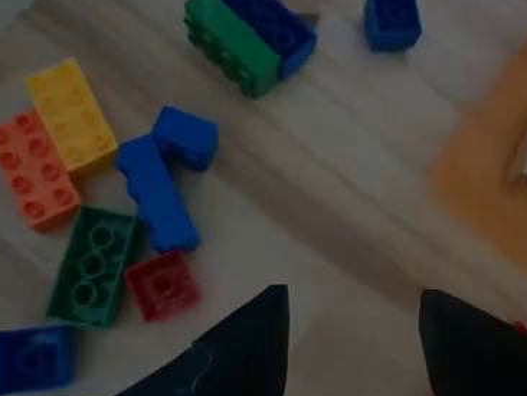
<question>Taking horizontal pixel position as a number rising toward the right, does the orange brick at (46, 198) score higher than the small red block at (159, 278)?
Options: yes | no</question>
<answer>no</answer>
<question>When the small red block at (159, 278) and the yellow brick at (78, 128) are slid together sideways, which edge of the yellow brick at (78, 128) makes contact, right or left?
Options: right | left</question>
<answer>right</answer>
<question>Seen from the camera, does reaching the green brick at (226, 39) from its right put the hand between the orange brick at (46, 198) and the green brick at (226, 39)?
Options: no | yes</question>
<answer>no</answer>
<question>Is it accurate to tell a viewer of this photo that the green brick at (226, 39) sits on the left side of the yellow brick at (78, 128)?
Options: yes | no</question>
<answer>no</answer>
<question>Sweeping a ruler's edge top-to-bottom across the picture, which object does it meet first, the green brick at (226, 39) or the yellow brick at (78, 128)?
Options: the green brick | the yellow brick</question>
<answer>the green brick</answer>
